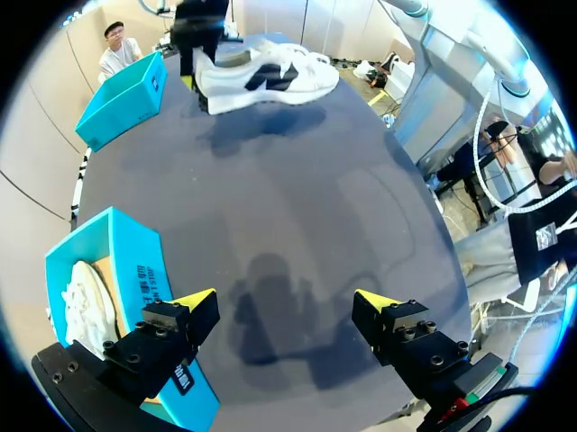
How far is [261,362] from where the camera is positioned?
261 mm

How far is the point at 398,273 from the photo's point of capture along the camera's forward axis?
32.9 cm

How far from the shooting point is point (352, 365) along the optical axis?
26.5cm

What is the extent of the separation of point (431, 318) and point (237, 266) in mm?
439

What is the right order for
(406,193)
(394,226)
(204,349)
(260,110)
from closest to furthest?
1. (204,349)
2. (394,226)
3. (406,193)
4. (260,110)

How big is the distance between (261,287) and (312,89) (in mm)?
369

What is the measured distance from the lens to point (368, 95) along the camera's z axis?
68.91 inches

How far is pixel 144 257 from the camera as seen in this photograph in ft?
0.792

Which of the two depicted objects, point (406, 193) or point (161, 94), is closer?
point (406, 193)

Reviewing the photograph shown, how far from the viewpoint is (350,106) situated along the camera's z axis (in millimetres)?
478

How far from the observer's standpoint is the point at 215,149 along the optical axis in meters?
0.390

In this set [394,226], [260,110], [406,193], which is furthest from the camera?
[260,110]

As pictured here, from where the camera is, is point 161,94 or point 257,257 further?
point 161,94

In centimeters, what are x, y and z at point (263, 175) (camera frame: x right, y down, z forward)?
(-4.6, -9.0, 37.5)

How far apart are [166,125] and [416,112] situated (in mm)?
916

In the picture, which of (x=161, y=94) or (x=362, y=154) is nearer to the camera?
(x=362, y=154)

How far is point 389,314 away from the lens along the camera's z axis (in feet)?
0.219

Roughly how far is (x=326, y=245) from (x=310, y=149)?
0.216 meters

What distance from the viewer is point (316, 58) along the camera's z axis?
26.4cm

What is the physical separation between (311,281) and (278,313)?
0.263 feet

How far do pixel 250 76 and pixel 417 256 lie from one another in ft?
1.575

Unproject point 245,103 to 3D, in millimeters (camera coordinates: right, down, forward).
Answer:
(-74, -211, 290)

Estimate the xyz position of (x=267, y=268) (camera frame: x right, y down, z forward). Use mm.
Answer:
(-33, 82, 318)
